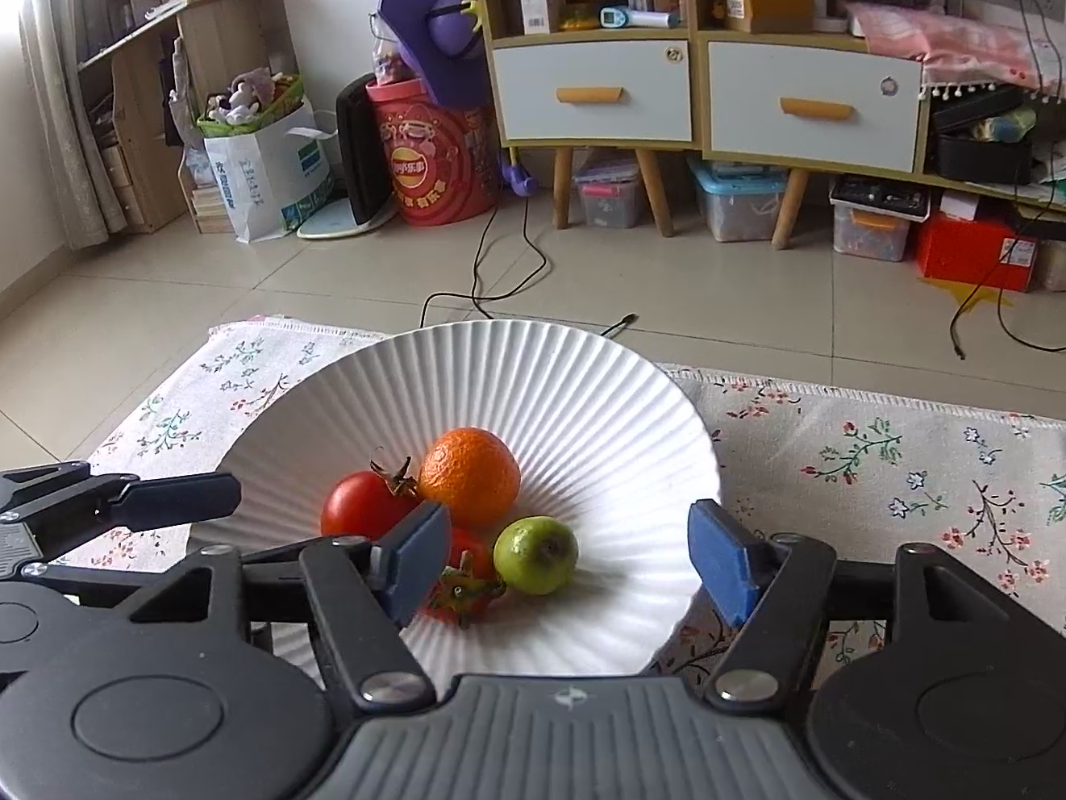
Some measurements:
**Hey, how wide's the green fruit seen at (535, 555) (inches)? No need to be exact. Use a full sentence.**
To grasp the green fruit seen at (535, 555), the gripper must open about 1 inch.

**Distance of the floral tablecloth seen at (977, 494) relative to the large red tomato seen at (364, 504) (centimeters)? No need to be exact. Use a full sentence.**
The direct distance between the large red tomato seen at (364, 504) and the floral tablecloth seen at (977, 494) works out to 26 centimeters.

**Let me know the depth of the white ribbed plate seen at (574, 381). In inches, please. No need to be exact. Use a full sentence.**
The white ribbed plate seen at (574, 381) is at a depth of 10 inches.

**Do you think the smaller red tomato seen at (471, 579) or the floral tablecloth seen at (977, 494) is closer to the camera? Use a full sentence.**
Out of the smaller red tomato seen at (471, 579) and the floral tablecloth seen at (977, 494), closest to the camera is the smaller red tomato.

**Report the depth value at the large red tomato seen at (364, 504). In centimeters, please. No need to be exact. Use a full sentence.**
The distance between the lens and the large red tomato seen at (364, 504) is 20 centimeters.

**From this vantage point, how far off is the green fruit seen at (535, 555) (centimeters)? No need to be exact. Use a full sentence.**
From where the picture was taken, the green fruit seen at (535, 555) is about 18 centimeters away.

